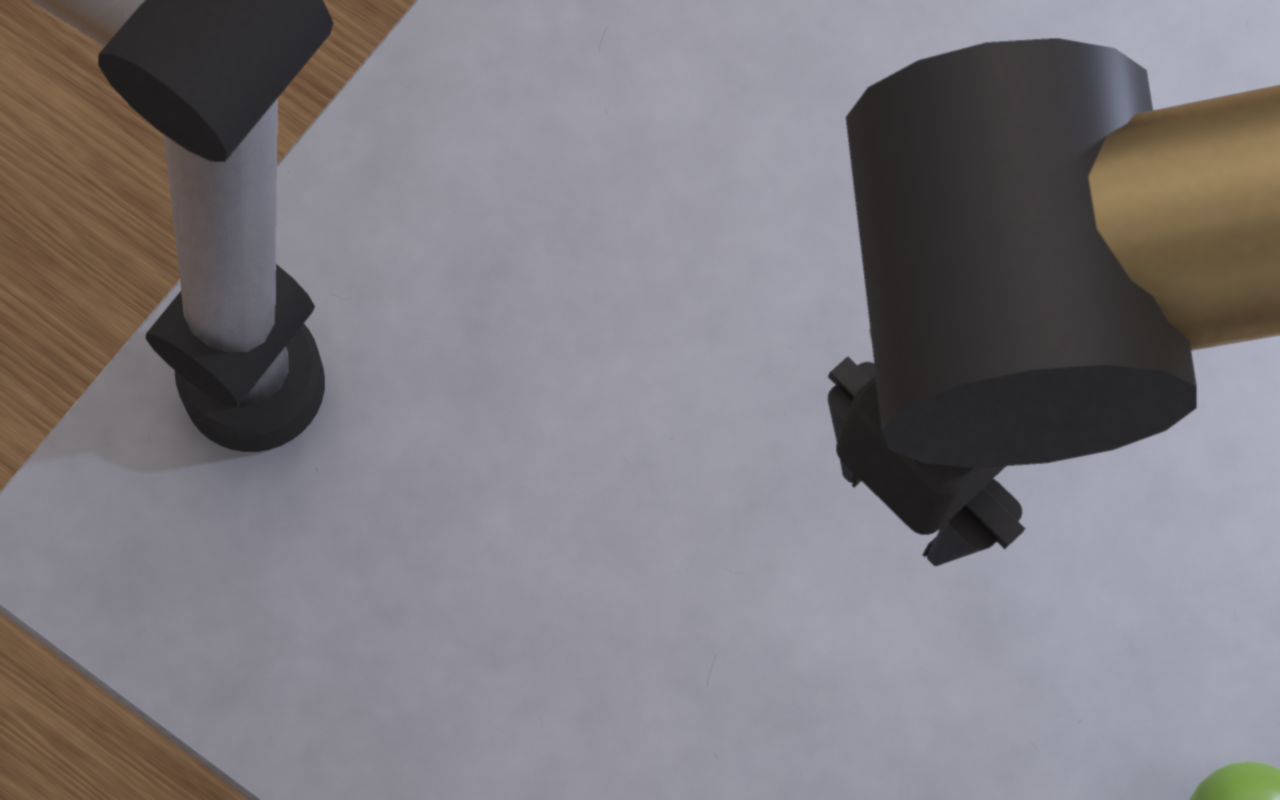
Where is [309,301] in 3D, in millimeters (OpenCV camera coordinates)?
(-167, -50, 1314)

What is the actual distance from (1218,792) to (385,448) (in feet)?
1.545

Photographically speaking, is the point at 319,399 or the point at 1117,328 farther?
the point at 319,399

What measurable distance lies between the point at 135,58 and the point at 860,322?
599 mm

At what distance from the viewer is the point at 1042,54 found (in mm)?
838

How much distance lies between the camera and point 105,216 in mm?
2143

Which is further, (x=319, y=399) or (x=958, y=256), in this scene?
(x=319, y=399)

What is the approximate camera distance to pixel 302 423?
1390 millimetres

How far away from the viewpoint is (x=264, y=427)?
1369 mm

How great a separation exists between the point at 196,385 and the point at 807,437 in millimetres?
328

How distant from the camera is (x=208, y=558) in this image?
1.380m

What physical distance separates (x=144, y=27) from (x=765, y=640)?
1.873 ft

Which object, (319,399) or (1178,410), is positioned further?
(319,399)

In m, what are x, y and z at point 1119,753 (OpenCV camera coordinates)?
(0.250, 0.184, 1.355)

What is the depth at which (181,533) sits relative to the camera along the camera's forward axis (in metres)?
1.385

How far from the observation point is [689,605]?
4.517ft

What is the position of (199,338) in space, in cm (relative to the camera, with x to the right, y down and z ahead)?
(-21.8, -3.0, 128.3)

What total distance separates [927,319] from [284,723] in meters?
0.626

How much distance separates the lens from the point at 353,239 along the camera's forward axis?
1441mm

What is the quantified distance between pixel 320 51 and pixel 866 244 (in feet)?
4.584

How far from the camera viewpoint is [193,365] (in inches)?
50.97
